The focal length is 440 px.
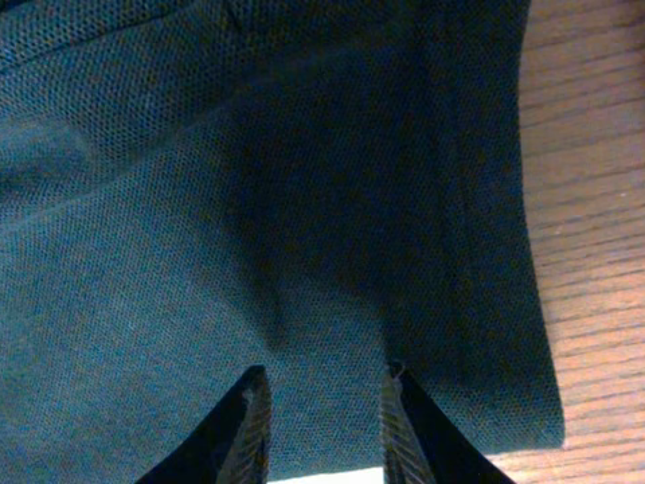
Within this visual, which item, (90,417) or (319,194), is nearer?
(319,194)

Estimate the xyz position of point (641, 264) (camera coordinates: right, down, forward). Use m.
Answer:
(0.078, 0.005, 0.106)

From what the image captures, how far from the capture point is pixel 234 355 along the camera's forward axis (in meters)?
0.111

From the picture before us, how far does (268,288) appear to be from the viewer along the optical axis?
4.13 inches

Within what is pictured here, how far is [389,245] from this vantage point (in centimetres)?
10.1

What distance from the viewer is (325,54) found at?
8.8 centimetres

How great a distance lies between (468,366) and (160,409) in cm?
8.2

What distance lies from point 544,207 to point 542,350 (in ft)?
0.113

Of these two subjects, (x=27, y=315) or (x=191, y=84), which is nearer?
(x=191, y=84)

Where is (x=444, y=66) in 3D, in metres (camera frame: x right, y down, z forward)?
(0.025, -0.036, 0.089)

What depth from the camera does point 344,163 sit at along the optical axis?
97 millimetres

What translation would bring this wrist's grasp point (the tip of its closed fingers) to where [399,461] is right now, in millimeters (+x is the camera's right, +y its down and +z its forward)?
(14, 5, -17)

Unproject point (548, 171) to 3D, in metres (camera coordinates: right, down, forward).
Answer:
(0.052, -0.016, 0.099)

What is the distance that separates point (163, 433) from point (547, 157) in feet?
0.403

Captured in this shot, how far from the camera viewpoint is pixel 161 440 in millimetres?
124

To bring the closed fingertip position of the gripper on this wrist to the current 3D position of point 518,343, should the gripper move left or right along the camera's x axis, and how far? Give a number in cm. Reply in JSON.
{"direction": "right", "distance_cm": 4.7}

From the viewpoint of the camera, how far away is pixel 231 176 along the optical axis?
9.8 cm

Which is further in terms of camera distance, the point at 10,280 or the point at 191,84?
the point at 10,280

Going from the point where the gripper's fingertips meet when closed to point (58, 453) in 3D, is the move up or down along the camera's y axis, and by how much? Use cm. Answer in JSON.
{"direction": "down", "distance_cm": 2.7}

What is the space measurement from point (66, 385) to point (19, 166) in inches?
2.36

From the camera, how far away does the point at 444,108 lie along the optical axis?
9.1 centimetres

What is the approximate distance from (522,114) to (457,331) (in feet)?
0.169

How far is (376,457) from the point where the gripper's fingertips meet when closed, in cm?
3.4

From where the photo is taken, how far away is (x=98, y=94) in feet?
0.295
